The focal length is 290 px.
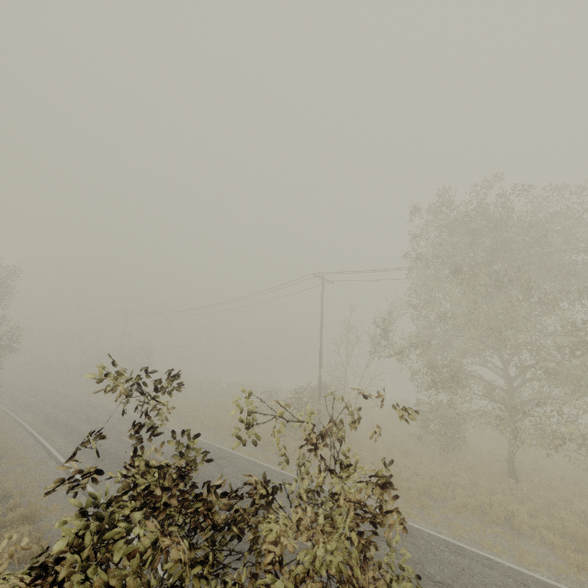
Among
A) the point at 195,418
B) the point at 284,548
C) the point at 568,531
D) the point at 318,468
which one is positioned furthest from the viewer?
the point at 195,418

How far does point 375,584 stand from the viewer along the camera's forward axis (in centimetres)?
352

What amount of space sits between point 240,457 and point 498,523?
40.2ft

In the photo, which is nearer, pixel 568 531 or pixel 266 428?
pixel 568 531

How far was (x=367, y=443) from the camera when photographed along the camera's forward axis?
1972 cm

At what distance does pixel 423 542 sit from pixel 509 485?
20.7 ft

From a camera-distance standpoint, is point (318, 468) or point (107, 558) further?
point (318, 468)

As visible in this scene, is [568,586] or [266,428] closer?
[568,586]

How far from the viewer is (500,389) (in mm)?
15219

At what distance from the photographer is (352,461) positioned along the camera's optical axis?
16.6m

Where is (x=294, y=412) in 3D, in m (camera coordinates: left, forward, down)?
(-0.03, 21.58, 8.73)

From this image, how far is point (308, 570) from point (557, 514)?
1406cm

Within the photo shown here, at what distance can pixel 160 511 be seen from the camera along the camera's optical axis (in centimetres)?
322

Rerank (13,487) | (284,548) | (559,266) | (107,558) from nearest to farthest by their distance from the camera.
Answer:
(107,558) < (284,548) < (559,266) < (13,487)

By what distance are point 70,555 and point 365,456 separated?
17044 millimetres

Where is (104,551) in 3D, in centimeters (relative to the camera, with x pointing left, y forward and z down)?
(161, 249, 218)

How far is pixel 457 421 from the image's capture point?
717 inches

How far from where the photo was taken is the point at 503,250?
42.9 feet

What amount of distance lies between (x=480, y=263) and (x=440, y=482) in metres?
10.3

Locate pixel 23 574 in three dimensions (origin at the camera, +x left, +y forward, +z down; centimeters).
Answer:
(254, 276, 264)

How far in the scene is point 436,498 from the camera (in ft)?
42.1
